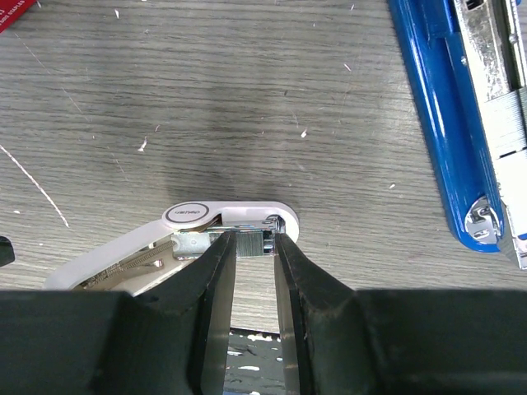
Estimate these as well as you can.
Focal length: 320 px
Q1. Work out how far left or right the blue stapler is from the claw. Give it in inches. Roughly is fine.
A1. right 3 inches

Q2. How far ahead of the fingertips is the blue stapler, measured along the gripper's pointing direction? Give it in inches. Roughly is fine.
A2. 1 inch

